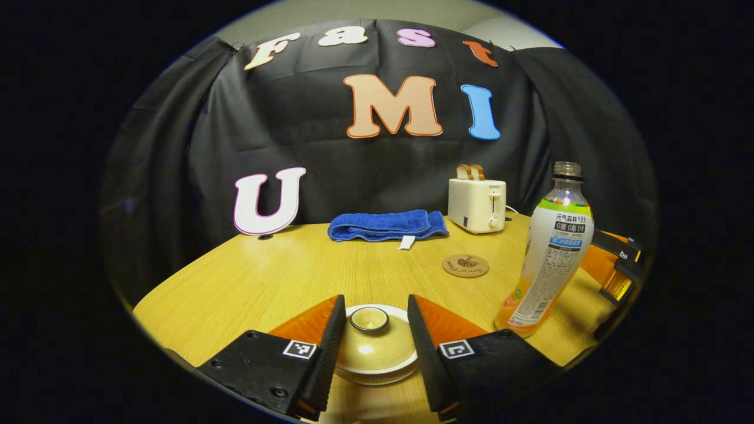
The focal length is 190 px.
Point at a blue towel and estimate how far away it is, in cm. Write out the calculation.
Position in the image: (375, 227)
Edge pixels: (328, 228), (444, 223)
Apparent size = sqrt((444 - 328)^2 + (228 - 223)^2) = 116 px
Actual size ≈ 33.5 cm
Depth = focal length * actual size / apparent size = 190 * 33.5 / 116 = 54.9 cm
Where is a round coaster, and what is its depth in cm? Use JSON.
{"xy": [462, 265], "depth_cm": 29.1}
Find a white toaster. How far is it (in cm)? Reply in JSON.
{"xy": [475, 196], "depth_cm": 42.0}
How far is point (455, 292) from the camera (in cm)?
22.6
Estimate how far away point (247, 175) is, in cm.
61.3
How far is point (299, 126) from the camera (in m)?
0.591
